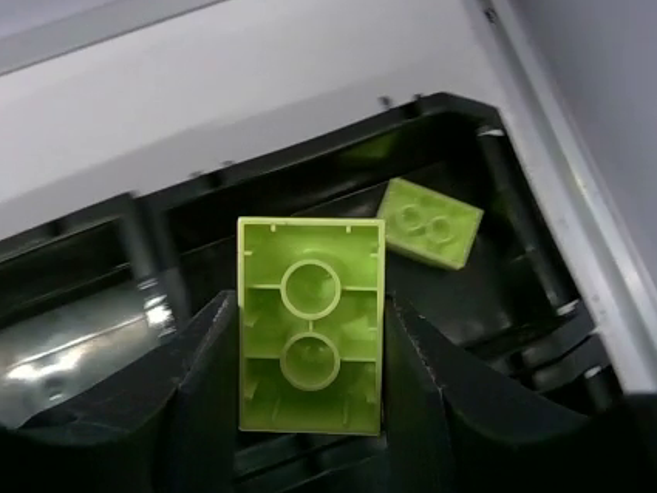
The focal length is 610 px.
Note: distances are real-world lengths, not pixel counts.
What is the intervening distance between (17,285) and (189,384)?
0.223 meters

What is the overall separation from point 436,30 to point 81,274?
9.40 inches

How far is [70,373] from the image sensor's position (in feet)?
1.023

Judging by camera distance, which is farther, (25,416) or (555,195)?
(555,195)

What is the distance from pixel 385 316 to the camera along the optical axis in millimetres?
128

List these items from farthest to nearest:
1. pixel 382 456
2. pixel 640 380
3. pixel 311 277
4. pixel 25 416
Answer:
pixel 640 380, pixel 25 416, pixel 382 456, pixel 311 277

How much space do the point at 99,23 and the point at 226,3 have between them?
78 millimetres

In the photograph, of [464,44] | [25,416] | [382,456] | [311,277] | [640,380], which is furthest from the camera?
[464,44]

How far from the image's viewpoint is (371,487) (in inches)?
9.42

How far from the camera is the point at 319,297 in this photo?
0.426 feet

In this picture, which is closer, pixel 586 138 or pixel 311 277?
pixel 311 277

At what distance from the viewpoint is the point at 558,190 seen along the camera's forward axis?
13.79 inches

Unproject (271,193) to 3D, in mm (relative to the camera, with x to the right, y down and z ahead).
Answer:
(-27, -25, 282)

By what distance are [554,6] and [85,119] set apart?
279 mm

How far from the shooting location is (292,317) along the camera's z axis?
132 mm

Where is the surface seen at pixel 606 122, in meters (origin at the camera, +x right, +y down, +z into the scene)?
(0.158, -0.070, 0.345)

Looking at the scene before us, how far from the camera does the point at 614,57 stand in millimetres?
321

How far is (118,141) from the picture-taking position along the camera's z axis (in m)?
0.337

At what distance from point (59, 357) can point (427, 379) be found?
10.77 inches

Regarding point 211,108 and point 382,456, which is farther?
point 211,108

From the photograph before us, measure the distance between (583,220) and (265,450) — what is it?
22.3cm

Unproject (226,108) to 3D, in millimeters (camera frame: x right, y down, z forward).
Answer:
(-58, -78, 342)

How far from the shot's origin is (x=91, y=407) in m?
0.079
